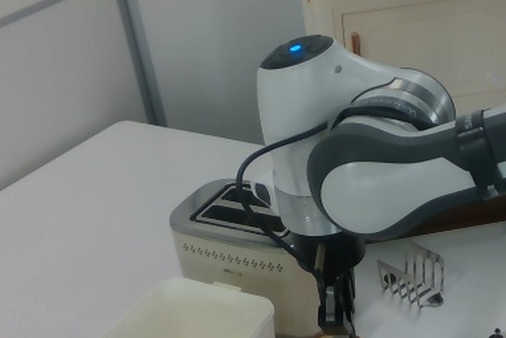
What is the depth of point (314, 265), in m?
0.811
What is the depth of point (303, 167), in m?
0.740
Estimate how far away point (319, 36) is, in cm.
72.4
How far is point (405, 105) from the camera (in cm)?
67.2
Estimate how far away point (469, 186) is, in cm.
61.5
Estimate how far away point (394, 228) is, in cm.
64.7
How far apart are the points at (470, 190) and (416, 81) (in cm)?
13.7
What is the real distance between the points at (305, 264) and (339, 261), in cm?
3.7
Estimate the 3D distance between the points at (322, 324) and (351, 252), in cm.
8.0
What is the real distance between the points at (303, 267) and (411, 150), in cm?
25.1
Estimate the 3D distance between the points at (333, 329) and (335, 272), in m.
0.066
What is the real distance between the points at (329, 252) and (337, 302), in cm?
7.2
